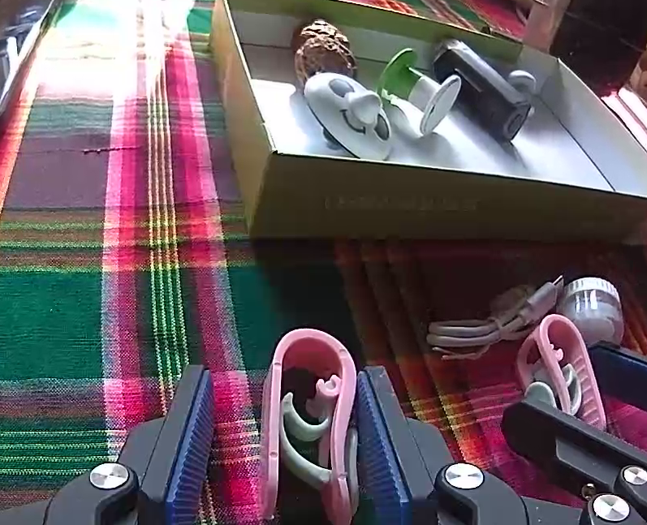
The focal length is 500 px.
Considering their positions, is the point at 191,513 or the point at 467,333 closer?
the point at 191,513

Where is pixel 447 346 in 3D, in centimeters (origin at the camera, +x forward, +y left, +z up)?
(15.9, -4.1, -2.7)

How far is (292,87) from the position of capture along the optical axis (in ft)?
0.765

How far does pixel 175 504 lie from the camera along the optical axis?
0.074 m

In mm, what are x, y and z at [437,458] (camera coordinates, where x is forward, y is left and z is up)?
(86, -22, -36)

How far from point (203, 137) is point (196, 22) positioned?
4.47 inches

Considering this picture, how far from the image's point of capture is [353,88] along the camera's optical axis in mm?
201

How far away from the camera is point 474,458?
0.451 ft

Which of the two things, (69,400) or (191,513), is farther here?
(69,400)

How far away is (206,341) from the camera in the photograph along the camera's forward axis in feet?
0.453

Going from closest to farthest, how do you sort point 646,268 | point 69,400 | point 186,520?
point 186,520
point 69,400
point 646,268

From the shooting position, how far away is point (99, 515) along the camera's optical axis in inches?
2.59

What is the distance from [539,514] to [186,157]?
0.164 m

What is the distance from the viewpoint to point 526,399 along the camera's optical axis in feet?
0.442

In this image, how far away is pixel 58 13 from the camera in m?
0.232

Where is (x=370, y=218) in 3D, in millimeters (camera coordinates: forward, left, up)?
(168, -16, 15)

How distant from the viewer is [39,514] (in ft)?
0.221

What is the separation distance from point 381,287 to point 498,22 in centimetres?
42.4

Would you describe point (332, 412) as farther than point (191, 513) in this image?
Yes

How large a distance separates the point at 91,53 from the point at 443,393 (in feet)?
0.718

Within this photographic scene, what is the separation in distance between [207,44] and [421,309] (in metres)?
0.180

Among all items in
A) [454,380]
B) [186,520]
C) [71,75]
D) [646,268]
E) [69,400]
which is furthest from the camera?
[646,268]

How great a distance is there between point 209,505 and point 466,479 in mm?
64
